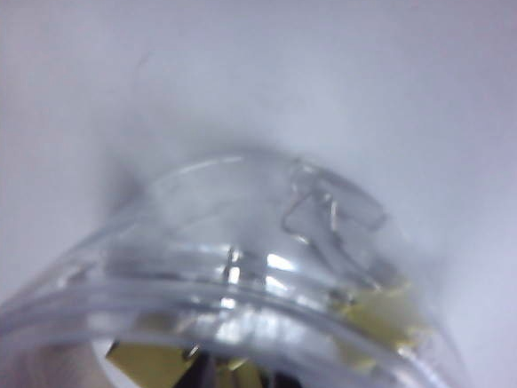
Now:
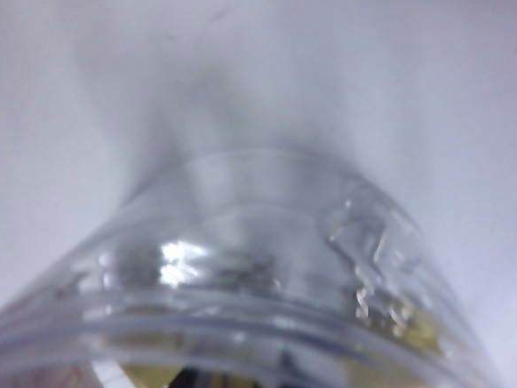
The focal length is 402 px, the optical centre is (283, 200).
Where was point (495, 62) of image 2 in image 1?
[399, 25]
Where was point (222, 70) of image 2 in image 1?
[163, 104]
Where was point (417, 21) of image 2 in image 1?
[315, 11]
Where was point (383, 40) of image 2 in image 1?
[290, 37]
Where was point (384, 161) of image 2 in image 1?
[329, 145]
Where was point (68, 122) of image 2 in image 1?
[54, 184]
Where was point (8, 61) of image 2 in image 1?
out of view
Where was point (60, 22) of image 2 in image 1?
[23, 102]
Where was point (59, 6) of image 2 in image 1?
[19, 89]
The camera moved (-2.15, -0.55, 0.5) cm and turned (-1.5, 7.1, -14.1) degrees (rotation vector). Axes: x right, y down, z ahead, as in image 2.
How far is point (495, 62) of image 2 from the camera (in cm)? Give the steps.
In image 1: (399, 25)
Lens distortion: small
Without the rotation = (399, 25) rotated by (1.5, -7.1, 14.1) degrees = (387, 45)
Shift in x = 387 - 495 = -108 px
Pixels from centre = 387 - 283 = 104 px
Depth = (focal length * move right - pixels from centre * move ahead) / shift = (402 * (-2.15) - 104 * 0.5) / (-108) = (-864.3 - 52) / (-108) = -916.3 / (-108) = 8.5 cm
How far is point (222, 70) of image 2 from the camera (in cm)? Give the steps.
In image 1: (163, 104)
Lens distortion: small
Without the rotation = (163, 104) rotated by (1.5, -7.1, 14.1) degrees = (136, 54)
Shift in x = 136 - 222 = -86 px
Pixels from centre = 136 - 283 = -147 px
Depth = (focal length * move right - pixels from centre * move ahead) / shift = (402 * (-2.15) - (-147) * 0.5) / (-86) = (-864.3 - (-73.5)) / (-86) = -790.8 / (-86) = 9.2 cm
